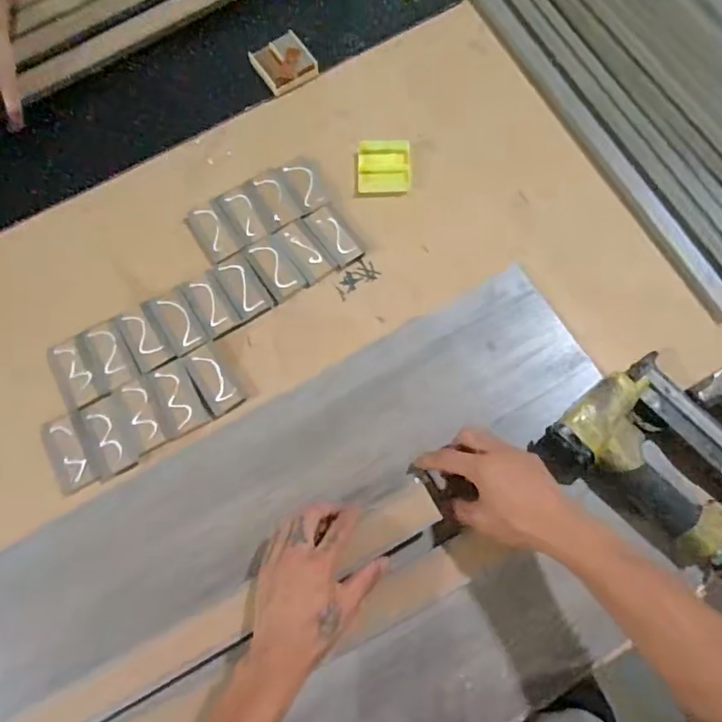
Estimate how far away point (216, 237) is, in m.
0.624
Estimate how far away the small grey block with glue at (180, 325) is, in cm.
59.1
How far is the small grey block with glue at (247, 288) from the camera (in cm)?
60.0
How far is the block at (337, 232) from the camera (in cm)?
61.5
